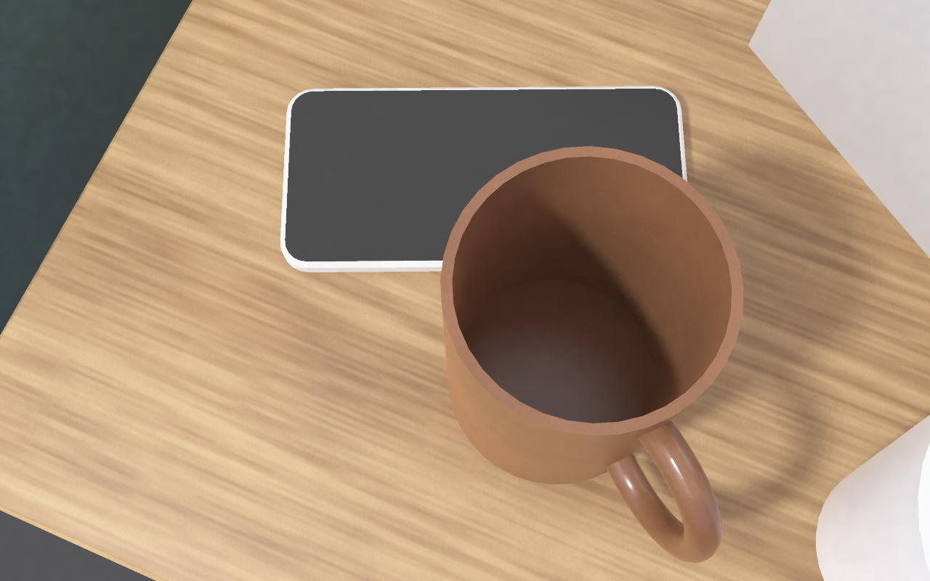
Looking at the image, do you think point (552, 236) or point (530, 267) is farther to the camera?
point (530, 267)

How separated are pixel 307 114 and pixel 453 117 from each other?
0.184 ft

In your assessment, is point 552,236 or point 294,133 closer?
point 552,236

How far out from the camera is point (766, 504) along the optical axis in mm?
345

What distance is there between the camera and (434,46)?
39.8cm

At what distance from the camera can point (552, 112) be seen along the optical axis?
0.38 m

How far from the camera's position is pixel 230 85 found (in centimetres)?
39.3

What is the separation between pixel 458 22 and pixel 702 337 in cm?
18.6

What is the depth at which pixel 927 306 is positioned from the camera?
0.37 metres

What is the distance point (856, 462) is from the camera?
34.9 cm

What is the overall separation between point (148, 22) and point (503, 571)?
1.613 feet

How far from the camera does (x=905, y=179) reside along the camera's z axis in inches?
14.08

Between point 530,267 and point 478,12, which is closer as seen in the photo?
point 530,267

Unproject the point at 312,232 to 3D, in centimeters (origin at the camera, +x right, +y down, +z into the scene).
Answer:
(-5.6, -2.2, 36.6)

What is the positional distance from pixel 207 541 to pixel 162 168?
14.2cm

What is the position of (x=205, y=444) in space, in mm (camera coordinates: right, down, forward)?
(-92, 54, 351)

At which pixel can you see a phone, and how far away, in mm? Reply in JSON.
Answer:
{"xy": [433, 158], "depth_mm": 375}

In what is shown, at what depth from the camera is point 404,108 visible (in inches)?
14.99
